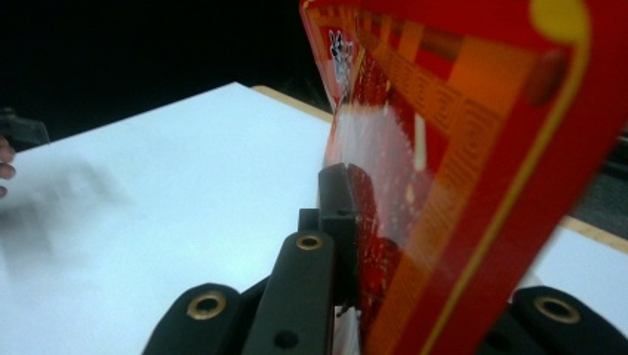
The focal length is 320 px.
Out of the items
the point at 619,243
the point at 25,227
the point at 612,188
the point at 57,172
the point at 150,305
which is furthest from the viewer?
the point at 612,188

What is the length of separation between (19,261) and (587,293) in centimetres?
58.7

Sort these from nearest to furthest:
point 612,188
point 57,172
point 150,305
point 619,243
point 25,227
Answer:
point 150,305
point 619,243
point 25,227
point 57,172
point 612,188

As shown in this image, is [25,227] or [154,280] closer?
[154,280]

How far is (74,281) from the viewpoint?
331mm

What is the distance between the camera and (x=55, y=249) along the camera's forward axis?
1.202 feet

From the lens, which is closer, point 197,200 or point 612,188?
point 197,200

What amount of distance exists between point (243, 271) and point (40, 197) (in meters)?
0.327

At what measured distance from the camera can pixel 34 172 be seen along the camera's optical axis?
0.488m

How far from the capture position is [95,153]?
52.9 centimetres

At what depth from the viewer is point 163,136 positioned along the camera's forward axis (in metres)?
0.566

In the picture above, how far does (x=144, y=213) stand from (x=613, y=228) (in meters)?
1.584

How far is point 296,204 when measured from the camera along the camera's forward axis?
0.417 metres

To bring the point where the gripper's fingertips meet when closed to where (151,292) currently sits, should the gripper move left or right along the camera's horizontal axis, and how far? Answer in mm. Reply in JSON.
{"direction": "left", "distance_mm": 170}

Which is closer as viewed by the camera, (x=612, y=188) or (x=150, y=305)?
(x=150, y=305)

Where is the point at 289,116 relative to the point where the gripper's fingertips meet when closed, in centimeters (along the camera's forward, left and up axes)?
(50.7, 5.5, 12.4)

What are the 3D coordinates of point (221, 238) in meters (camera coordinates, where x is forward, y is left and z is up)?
(0.374, 0.107, -0.072)

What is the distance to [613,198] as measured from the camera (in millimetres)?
1345

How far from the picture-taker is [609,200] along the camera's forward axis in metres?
1.340

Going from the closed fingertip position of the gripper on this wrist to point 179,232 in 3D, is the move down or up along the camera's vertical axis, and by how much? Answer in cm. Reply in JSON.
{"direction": "down", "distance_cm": 6.0}

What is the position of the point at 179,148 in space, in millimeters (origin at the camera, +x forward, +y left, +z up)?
(534, 222, 47)

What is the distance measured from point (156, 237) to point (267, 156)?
0.202 m

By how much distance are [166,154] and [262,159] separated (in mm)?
161

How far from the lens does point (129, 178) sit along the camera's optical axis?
0.471 m

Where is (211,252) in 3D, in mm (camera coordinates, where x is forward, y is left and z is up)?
(358, 114, -84)

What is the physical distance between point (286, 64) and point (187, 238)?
1.437 meters

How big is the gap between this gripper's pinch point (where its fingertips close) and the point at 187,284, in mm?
272
